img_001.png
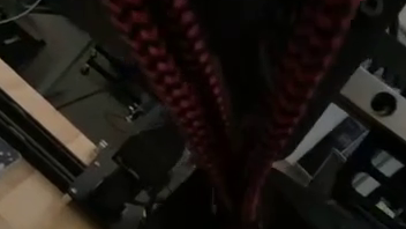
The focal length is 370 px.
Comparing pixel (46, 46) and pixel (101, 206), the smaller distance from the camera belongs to pixel (101, 206).
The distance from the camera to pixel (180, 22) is 7 cm.
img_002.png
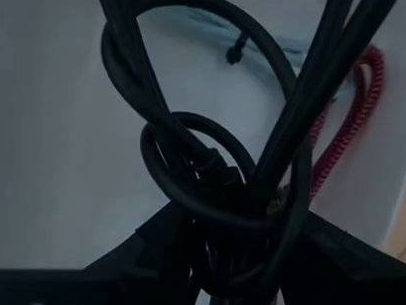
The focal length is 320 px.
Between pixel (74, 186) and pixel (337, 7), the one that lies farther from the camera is pixel (74, 186).
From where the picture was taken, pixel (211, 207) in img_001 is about 8 cm away.
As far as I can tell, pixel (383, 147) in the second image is 17 cm from the camera.
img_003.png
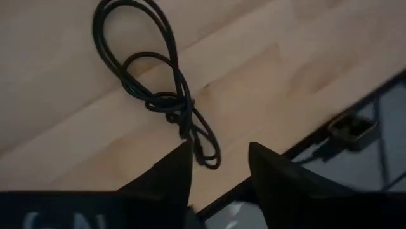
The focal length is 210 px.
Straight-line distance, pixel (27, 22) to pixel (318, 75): 34 cm.
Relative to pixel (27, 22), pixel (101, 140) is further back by 5 cm.
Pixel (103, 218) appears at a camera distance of 3 cm.
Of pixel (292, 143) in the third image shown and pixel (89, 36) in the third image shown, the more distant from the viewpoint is pixel (292, 143) in the third image shown.
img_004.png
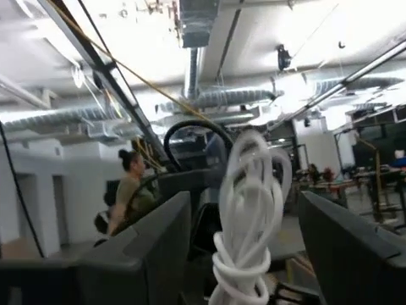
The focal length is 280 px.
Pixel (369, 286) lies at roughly 6 cm from the camera.
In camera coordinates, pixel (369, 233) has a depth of 7 cm.
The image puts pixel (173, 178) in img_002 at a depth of 9 cm.
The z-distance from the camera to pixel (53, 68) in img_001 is 282 cm.
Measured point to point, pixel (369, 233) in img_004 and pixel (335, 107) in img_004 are 583 cm apart.
